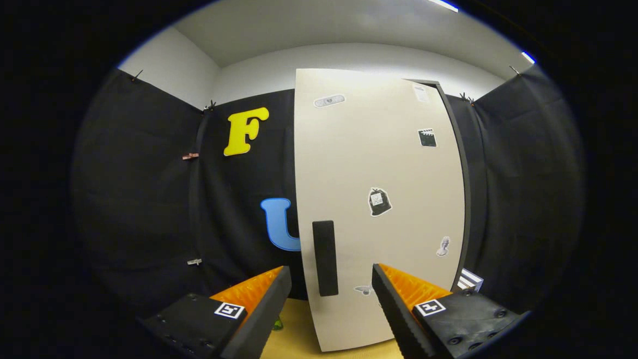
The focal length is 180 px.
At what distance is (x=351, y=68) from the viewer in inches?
36.29

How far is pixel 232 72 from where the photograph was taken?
1024mm

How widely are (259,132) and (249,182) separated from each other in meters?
0.281

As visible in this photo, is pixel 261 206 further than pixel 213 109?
No

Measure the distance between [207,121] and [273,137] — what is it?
488 millimetres

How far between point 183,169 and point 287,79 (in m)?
0.837

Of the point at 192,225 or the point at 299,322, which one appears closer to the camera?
the point at 299,322

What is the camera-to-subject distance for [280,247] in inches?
28.00

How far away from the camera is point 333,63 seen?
0.941 metres

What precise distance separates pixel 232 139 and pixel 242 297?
902mm

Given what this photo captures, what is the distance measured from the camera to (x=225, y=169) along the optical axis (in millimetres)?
804

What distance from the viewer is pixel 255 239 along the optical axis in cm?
73.9

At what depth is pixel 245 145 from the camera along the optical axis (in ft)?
2.672

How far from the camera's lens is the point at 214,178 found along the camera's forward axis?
79.4 centimetres

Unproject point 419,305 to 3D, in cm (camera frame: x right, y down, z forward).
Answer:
(5.1, 7.4, 5.8)

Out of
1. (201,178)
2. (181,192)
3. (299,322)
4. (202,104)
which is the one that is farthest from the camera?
(202,104)

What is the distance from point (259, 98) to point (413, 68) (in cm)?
104.5

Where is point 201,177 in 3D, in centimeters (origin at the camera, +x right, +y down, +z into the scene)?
(-61.7, -2.5, 78.9)

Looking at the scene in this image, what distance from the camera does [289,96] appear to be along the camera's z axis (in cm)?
84.6

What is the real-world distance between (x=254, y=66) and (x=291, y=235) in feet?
4.348

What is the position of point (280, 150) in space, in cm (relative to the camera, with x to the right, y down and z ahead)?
(-17.7, -15.2, 79.3)

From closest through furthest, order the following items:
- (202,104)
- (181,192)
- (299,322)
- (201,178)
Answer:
(299,322) < (181,192) < (201,178) < (202,104)

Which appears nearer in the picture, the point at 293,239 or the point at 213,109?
the point at 293,239
